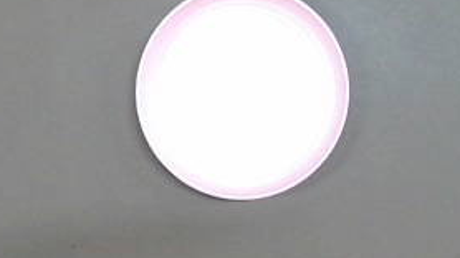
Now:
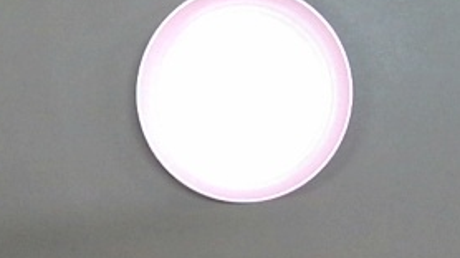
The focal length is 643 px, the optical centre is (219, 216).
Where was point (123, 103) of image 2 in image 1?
[123, 102]
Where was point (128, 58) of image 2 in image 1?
[127, 58]
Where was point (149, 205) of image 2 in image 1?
[149, 203]
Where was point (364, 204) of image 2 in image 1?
[362, 201]
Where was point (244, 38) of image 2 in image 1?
[242, 38]
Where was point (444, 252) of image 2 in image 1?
[441, 249]
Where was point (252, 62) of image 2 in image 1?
[250, 61]
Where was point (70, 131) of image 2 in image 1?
[70, 130]
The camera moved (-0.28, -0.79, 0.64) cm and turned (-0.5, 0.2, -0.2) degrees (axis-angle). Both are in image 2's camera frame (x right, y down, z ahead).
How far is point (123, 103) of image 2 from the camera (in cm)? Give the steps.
In image 1: (123, 102)
Lens distortion: small
With the camera's turn undone = (123, 102) rotated by (0.5, -0.2, 0.2) degrees = (121, 96)
Disparity in y = 96 − 103 = -7 px, too small to triangulate
Estimated depth ≈ 60.7 cm
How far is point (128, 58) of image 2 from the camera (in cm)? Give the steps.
In image 1: (127, 58)
Lens distortion: small
With the camera's turn undone = (127, 58) rotated by (0.5, -0.2, 0.2) degrees = (125, 52)
Disparity in y = 52 − 58 = -6 px, too small to triangulate
Estimated depth ≈ 60.1 cm
